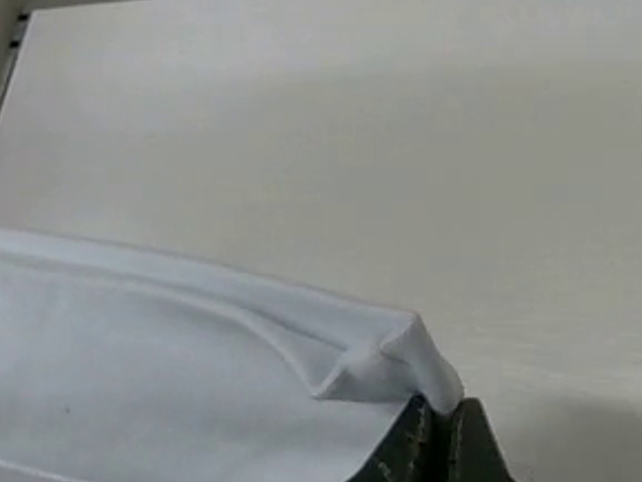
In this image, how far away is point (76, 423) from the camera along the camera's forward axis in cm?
23.0

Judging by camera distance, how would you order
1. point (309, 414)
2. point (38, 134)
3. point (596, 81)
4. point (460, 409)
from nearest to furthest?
point (460, 409) → point (309, 414) → point (596, 81) → point (38, 134)

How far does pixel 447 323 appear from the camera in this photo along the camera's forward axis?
541mm

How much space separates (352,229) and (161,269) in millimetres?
421

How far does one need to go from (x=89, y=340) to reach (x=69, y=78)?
67.7 cm

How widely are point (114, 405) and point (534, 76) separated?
1.367 feet

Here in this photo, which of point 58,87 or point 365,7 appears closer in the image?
point 365,7

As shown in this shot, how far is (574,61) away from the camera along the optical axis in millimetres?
546

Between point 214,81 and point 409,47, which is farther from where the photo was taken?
point 214,81

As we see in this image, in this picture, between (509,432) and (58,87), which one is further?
(58,87)

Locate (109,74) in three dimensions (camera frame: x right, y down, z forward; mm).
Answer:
(-180, -144, 819)

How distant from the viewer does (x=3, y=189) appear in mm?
861

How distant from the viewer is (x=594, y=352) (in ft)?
1.573

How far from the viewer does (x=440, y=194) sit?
574 mm

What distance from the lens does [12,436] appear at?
251 millimetres

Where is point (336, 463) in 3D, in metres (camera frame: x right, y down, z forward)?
(0.003, 0.043, 0.170)

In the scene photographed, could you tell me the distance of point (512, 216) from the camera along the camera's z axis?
0.538 meters

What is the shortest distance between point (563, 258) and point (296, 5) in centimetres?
32.1

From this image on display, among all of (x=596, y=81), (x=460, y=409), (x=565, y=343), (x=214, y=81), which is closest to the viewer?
(x=460, y=409)

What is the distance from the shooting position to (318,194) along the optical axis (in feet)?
2.086

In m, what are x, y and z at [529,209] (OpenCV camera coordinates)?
(0.129, -0.020, 0.531)

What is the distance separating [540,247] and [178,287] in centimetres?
37.0

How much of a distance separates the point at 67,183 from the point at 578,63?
0.466m
